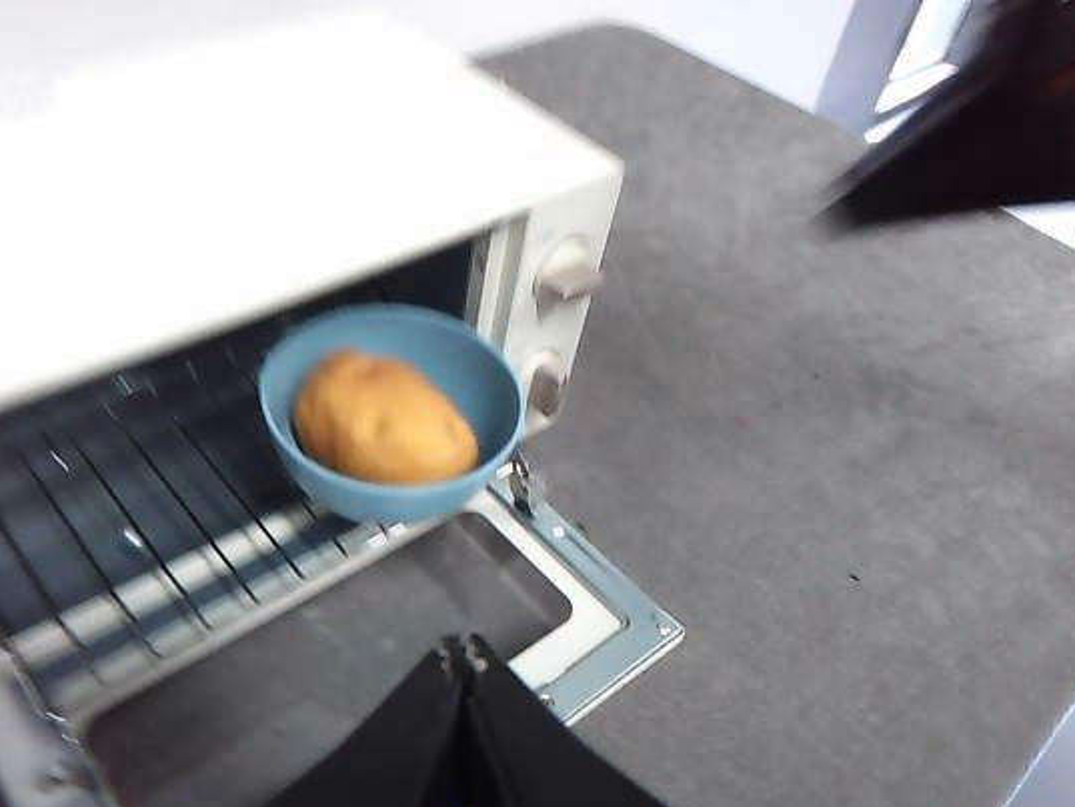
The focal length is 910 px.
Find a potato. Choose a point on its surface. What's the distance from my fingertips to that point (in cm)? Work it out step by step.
Where the fingertips would meet: pixel (468, 699), depth ≈ 12.3 cm
Potato: pixel (377, 421), depth ≈ 40.7 cm
Forward = object depth - fingertip depth = 40.7 - 12.3 = 28.4 cm
Right of the fingertips ≈ -3.8 cm
Down from the fingertips ≈ -5.7 cm
Total distance = √(forward² + right² + down²) = √(28.4² + (-3.8)² + (-5.7)²) = 29.2 cm
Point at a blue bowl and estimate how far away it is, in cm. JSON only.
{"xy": [439, 345], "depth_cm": 45.2}
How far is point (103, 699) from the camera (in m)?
0.434
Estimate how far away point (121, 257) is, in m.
0.344
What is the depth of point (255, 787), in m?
0.424
